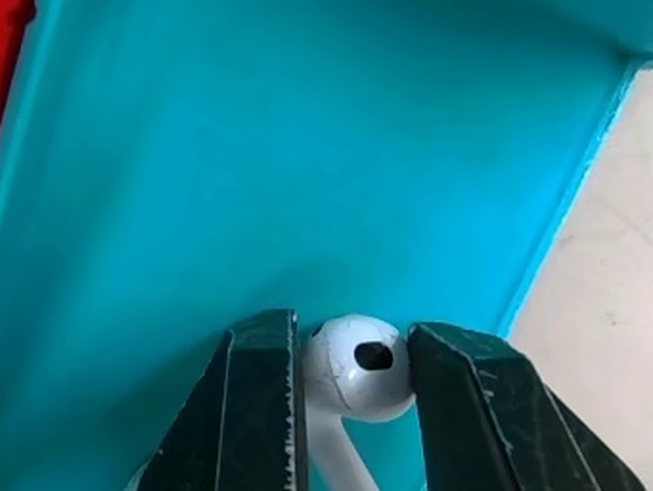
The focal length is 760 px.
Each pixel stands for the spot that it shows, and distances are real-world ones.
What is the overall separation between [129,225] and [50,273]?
1.1 centimetres

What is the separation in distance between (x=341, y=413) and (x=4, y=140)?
53 millimetres

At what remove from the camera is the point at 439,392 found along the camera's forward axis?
0.281 ft

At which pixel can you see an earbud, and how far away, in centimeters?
(357, 378), 9.6 centimeters

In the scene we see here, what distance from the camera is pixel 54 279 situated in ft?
0.30

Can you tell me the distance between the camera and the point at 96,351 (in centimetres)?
9.7

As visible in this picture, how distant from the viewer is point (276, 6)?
92 mm

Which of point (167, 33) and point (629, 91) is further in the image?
point (629, 91)

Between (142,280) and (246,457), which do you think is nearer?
(246,457)

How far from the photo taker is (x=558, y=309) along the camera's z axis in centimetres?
11.8

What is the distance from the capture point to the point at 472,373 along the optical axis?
0.258 ft

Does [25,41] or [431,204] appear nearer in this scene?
[25,41]

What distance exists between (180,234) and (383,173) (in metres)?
0.03

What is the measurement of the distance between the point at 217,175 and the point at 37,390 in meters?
0.04

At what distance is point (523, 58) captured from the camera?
0.10 m

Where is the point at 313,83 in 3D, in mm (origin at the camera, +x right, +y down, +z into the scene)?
(-2, -20, 96)

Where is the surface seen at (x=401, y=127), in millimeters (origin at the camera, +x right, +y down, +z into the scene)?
(10, -15, 102)

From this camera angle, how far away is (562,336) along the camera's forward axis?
0.392 ft
